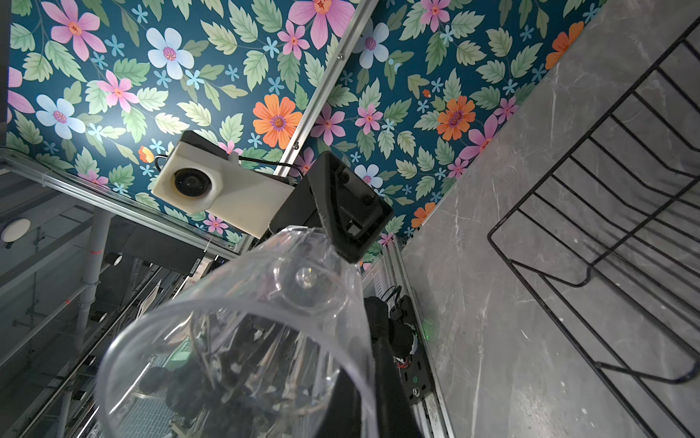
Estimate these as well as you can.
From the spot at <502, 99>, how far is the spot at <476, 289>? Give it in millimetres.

Around 451 millimetres

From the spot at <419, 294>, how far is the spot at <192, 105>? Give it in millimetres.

Around 665 millimetres

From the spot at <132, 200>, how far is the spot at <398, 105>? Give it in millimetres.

Around 739 millimetres

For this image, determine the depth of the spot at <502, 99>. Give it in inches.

Around 24.3 inches

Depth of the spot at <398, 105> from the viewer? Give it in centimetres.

Around 60.4 centimetres

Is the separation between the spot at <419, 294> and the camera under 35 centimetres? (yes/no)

No

